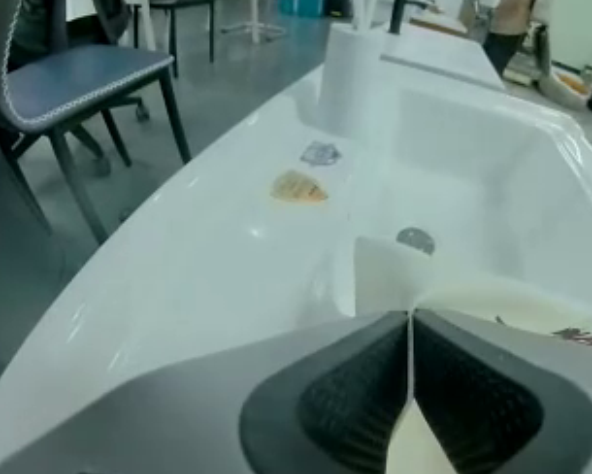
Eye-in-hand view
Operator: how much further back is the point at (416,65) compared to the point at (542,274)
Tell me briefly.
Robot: About 10.0 in.
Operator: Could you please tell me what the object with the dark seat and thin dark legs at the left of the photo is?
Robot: It is a chair.
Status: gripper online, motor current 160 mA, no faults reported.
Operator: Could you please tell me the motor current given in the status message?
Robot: 160 mA
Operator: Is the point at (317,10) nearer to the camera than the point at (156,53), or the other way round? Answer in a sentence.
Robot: The nearer one is the point at (156,53).
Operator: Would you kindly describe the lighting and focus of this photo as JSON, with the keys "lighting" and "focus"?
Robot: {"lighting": "bright, with reflections on the glossy white surface", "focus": "slightly soft"}
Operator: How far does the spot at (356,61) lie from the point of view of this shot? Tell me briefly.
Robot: Looks like 9.5 in.
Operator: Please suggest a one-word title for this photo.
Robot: Washbasin
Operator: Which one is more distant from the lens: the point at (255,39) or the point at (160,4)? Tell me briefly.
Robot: The point at (255,39).
